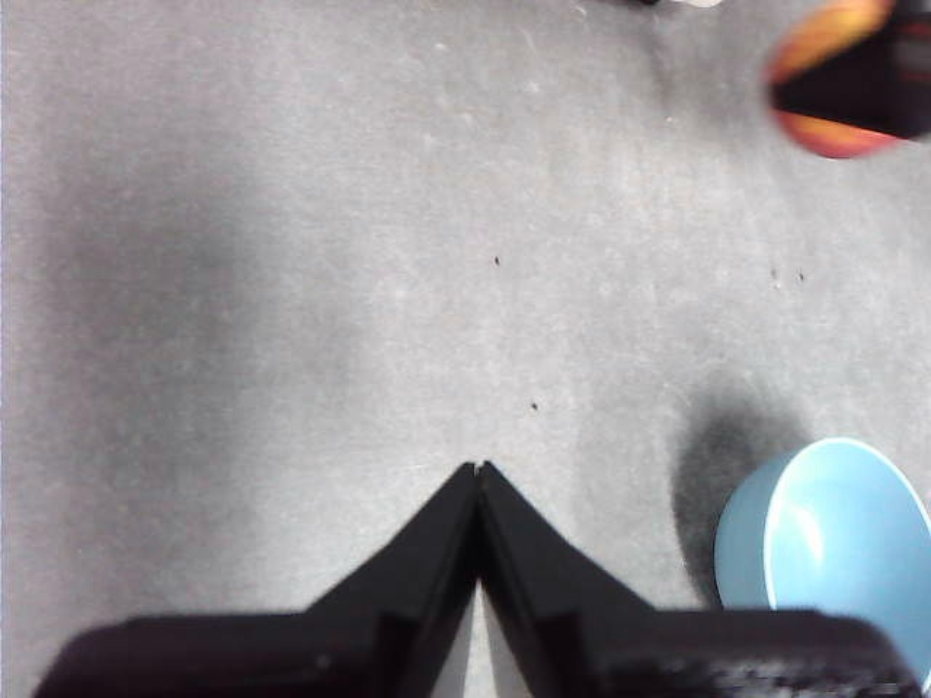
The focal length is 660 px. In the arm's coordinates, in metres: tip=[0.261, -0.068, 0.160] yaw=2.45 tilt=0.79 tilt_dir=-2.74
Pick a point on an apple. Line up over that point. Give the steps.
Apple: pixel (834, 134)
Spot straight below the gripper: (316, 543)
Gap right in the picture ≈ 0.198 m
Gap up in the picture ≈ 0.173 m
Picture right, in the arm's axes = (cos(yaw), sin(yaw)) = (cos(2.45), sin(2.45)) = (-0.770, 0.638)
Picture up, in the arm's axes = (-sin(yaw), cos(yaw)) = (-0.638, -0.770)
Move = gap right · picture right + gap up · picture up = 0.198 · (-0.770, 0.638) + 0.173 · (-0.638, -0.770) = (-0.263, -0.007) m
Goal = tip + move = (0.261, -0.068) + (-0.263, -0.007) = (-0.002, -0.075) m
Length of the move = √((-0.263)² + (-0.007)²) = 0.263 m
Lined up already (within 0.02 m)? 0.263 ≥ 0.02, so no
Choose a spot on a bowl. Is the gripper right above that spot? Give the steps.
Bowl: pixel (825, 537)
Spot straight below the gripper: (316, 543)
Gap right in the picture ≈ 0.267 m
Gap up in the picture ≈ 0.005 m
Picture right, in the arm's axes = (cos(yaw), sin(yaw)) = (cos(2.45), sin(2.45)) = (-0.770, 0.638)
Picture up, in the arm's axes = (-sin(yaw), cos(yaw)) = (-0.638, -0.770)
Move = gap right · picture right + gap up · picture up = 0.267 · (-0.770, 0.638) + 0.005 · (-0.638, -0.770) = (-0.209, 0.166) m
Goal = tip + move = (0.261, -0.068) + (-0.209, 0.166) = (0.052, 0.098) m
Length of the move = √((-0.209)² + 0.166²) = 0.267 m
Lined up (within 0.02 m)? 0.267 ≥ 0.02, so no
